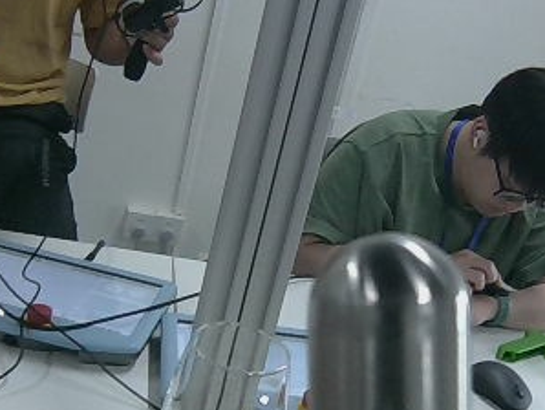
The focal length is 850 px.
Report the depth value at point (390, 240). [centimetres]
10.1

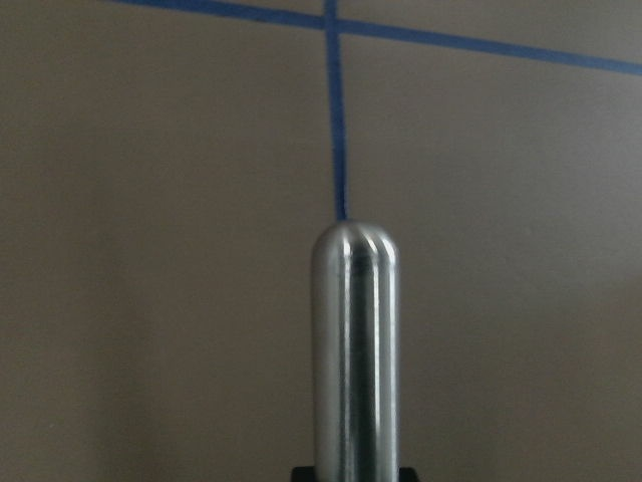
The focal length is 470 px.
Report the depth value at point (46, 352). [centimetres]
24.0

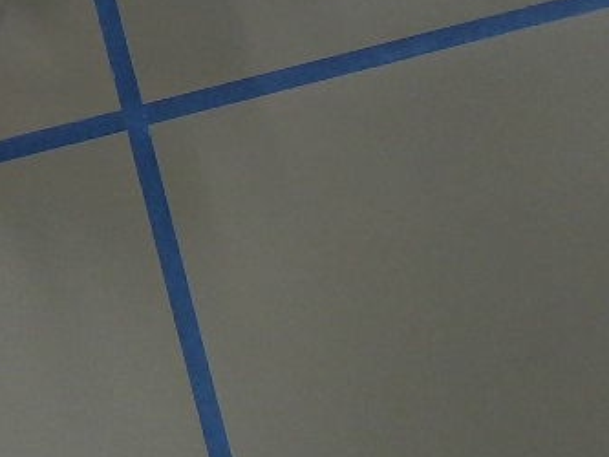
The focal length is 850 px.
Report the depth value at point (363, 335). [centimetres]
39.3

